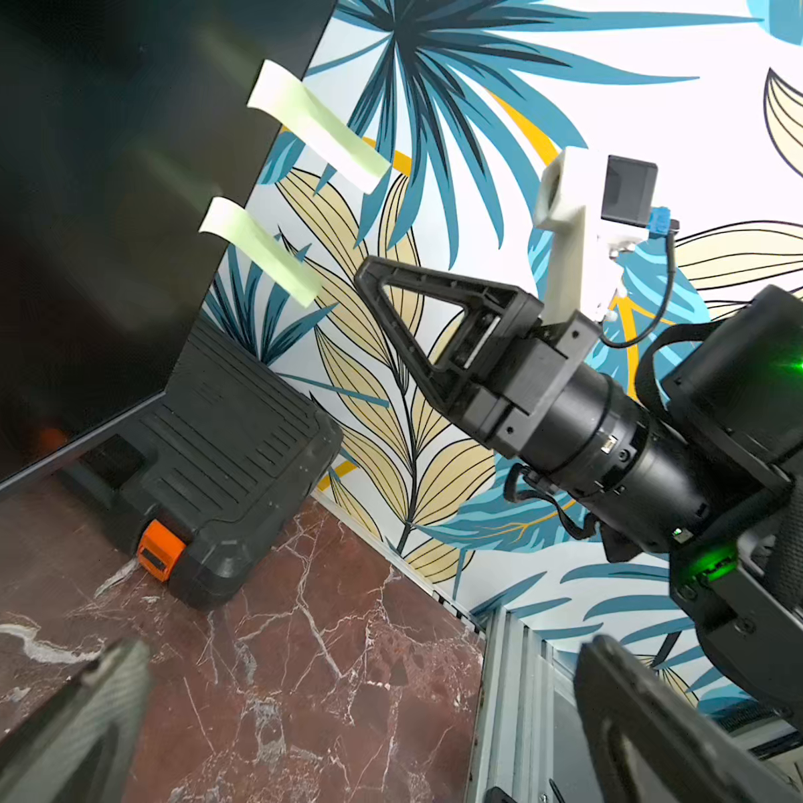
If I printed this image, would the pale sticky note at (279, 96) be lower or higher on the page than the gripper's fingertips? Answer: In the image, the pale sticky note at (279, 96) appears higher than the gripper's fingertips.
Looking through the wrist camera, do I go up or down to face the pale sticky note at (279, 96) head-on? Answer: In the camera picture, the vertical way to aim at the pale sticky note at (279, 96) is up.
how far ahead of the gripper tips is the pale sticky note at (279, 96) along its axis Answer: The forward offset of the pale sticky note at (279, 96) from the gripper's fingertips along the approach axis is 0.179 m.
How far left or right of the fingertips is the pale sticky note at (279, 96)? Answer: Taken left-right from the claw, the pale sticky note at (279, 96) is located 0.037 m left.
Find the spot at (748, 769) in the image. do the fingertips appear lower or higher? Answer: In the image, the fingertips appear higher than the spot at (748, 769).
